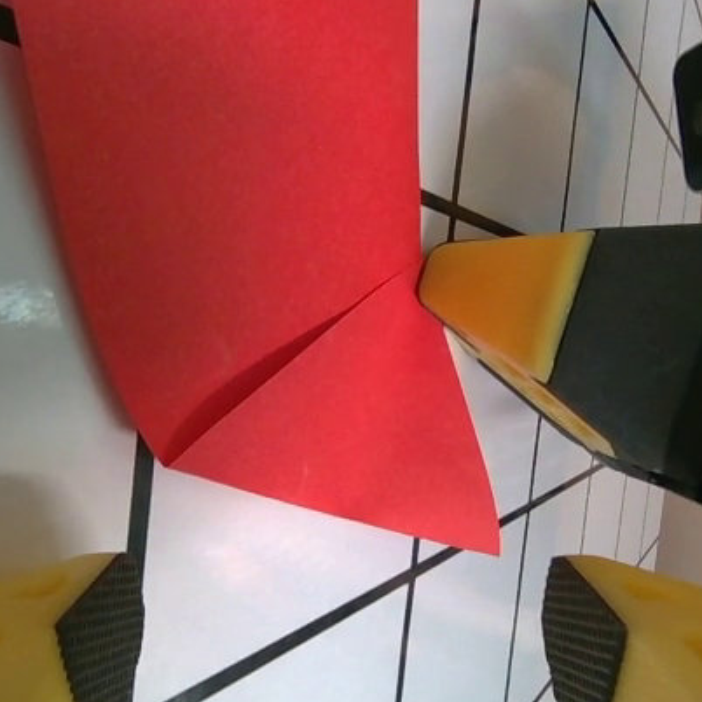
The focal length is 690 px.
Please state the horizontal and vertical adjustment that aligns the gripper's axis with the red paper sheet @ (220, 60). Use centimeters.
It's 1.9 centimeters left and 6.3 centimeters up in the gripper's frame.
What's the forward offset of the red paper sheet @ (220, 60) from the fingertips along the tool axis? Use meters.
0.046 meters more.
